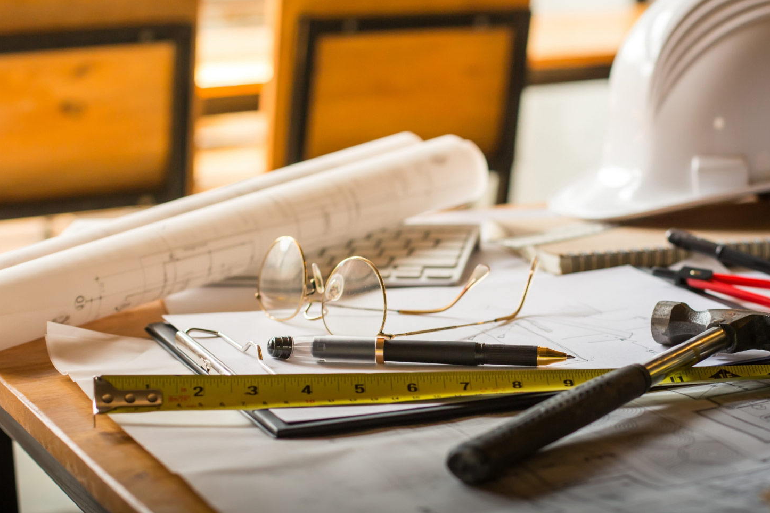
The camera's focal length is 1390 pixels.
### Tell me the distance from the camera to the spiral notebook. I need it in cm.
85.8

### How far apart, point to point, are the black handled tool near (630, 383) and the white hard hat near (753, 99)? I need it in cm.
35.0

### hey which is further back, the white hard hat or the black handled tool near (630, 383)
white hard hat

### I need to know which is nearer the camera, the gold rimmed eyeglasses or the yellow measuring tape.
yellow measuring tape

